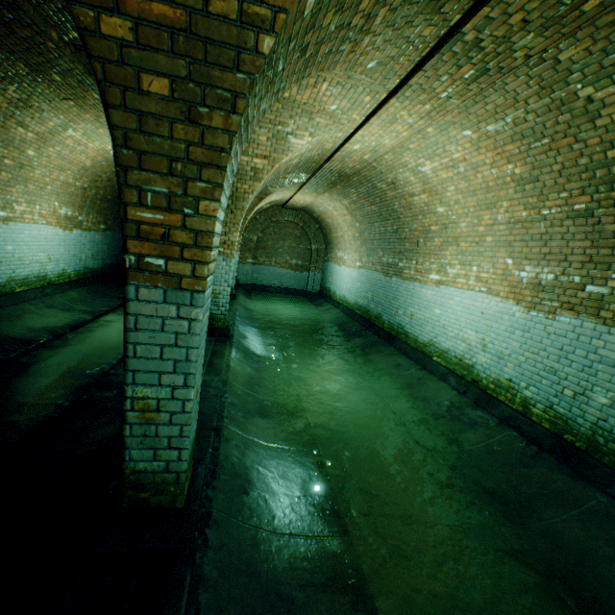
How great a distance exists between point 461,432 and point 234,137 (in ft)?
16.8

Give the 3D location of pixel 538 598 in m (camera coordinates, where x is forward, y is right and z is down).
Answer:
(2.65, 1.99, 2.51)

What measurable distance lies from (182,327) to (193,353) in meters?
0.19

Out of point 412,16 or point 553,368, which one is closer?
point 412,16

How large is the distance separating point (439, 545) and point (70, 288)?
36.9 ft

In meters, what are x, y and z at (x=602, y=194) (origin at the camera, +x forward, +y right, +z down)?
(3.60, 3.45, -1.32)

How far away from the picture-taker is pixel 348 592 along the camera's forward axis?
7.71ft

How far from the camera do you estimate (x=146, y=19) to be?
1428mm

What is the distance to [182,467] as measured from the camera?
2.16m

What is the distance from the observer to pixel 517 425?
4617 mm

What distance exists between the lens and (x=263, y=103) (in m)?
2.13

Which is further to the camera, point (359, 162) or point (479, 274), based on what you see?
point (359, 162)

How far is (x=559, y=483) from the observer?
3680mm

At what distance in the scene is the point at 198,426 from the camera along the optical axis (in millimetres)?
3572

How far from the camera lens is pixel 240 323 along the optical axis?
8828 mm

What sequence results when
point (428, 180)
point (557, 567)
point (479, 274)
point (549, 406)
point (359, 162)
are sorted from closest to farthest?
point (557, 567)
point (549, 406)
point (479, 274)
point (428, 180)
point (359, 162)

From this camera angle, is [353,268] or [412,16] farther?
[353,268]

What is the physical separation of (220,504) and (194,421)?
0.86 meters

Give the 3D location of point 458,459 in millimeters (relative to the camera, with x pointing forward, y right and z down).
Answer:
(4242, 2088, 2101)

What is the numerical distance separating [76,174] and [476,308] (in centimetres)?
1079

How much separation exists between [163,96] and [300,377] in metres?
5.70

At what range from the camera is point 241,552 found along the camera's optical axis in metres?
2.34

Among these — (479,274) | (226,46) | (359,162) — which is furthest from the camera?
(359,162)
